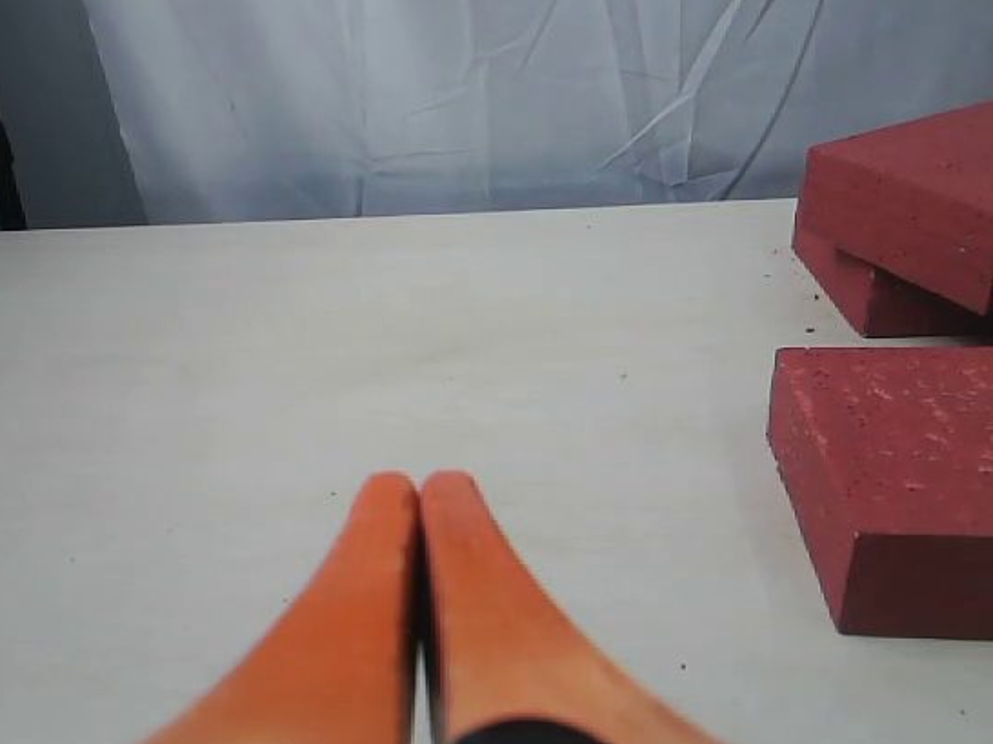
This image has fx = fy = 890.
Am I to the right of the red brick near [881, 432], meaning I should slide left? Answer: No
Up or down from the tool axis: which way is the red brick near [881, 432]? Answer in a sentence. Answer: Shift down.
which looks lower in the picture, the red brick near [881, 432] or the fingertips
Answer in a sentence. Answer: The fingertips are lower in the picture.
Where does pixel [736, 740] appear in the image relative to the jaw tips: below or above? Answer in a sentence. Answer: Pixel [736, 740] appears below the jaw tips in the image.
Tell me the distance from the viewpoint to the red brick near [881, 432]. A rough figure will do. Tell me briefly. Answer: 345 mm or so.
